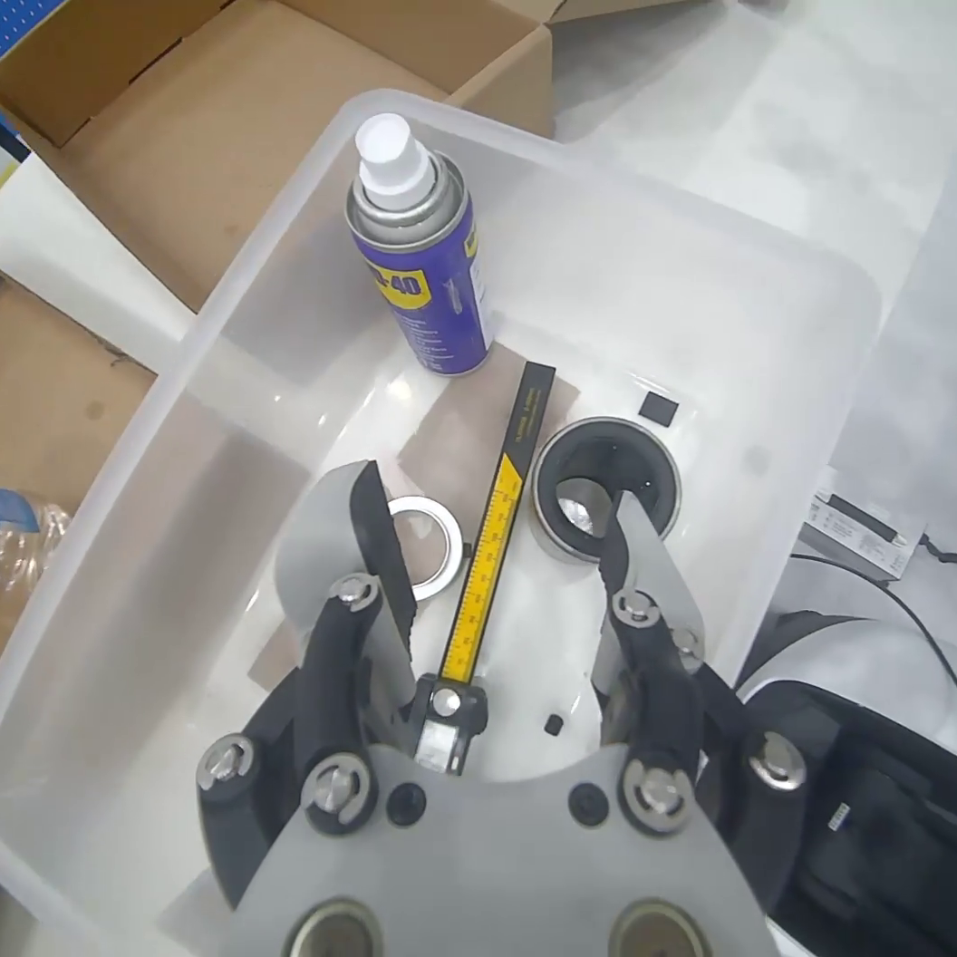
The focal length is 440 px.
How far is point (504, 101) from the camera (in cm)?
20.6
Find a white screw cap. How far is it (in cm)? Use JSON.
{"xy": [399, 174], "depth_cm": 12.7}
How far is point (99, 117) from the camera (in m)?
0.294
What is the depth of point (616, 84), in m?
0.263
